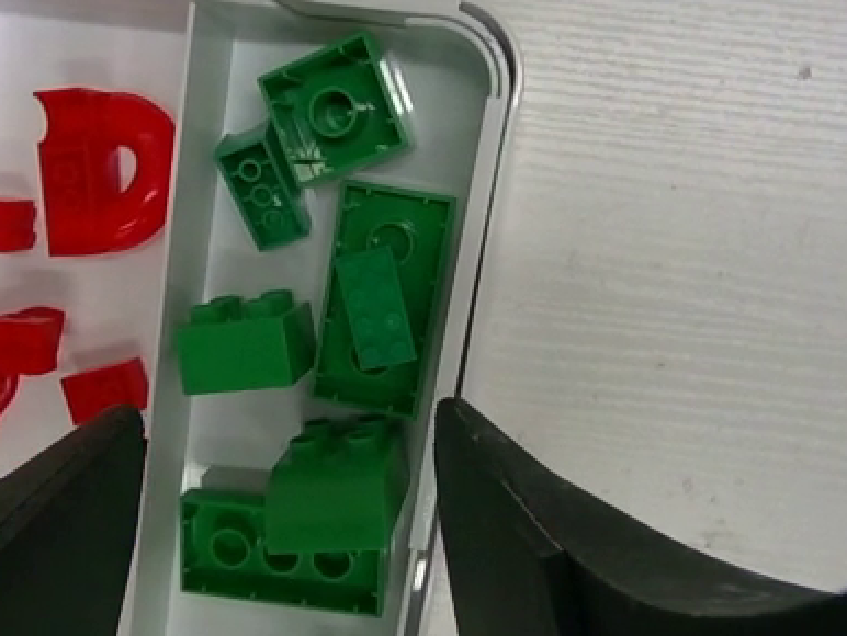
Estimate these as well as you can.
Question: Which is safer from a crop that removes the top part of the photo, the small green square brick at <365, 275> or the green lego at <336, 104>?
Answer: the small green square brick

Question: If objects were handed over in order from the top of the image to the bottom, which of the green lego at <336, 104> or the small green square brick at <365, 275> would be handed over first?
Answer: the green lego

